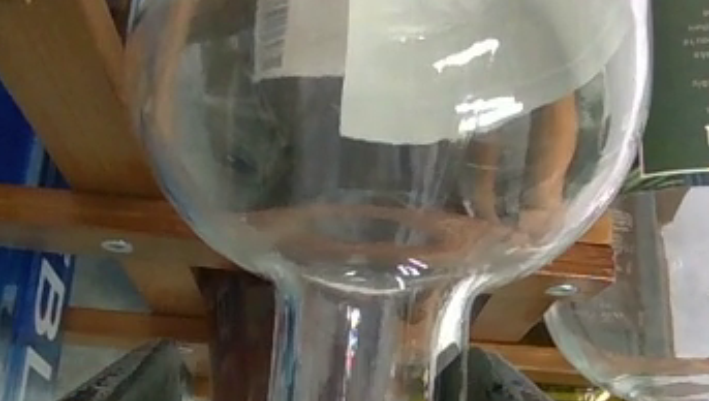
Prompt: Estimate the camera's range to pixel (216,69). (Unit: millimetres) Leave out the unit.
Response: 132

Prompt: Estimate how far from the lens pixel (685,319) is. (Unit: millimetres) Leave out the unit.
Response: 241

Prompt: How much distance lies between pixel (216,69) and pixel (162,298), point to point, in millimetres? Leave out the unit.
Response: 150

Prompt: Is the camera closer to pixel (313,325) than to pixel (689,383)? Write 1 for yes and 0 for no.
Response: 1

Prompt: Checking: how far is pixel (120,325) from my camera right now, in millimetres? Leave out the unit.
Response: 291

